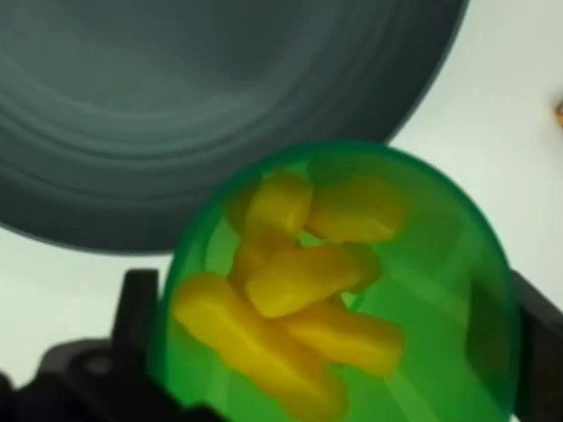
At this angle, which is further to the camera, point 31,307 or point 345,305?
point 31,307

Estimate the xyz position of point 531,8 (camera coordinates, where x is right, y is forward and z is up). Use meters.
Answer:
(0.099, 0.330, 0.081)

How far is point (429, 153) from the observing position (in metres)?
0.35

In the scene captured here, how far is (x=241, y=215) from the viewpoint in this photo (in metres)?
0.16

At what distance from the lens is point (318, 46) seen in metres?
0.32

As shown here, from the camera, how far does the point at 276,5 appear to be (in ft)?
1.03

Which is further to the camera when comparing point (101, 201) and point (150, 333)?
point (101, 201)

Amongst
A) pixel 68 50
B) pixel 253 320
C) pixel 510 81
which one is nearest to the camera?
pixel 253 320

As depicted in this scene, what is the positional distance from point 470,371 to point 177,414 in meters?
0.08

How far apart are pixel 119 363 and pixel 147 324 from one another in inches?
0.62

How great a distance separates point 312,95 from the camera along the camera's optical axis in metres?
0.33

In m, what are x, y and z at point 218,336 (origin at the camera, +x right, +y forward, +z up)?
(-0.013, 0.154, -0.025)

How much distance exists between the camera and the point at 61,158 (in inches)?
12.60

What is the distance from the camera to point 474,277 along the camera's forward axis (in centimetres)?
16.1

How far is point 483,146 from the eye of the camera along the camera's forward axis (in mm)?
351

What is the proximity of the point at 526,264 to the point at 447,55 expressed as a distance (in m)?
0.12

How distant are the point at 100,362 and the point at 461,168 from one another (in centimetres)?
26.3
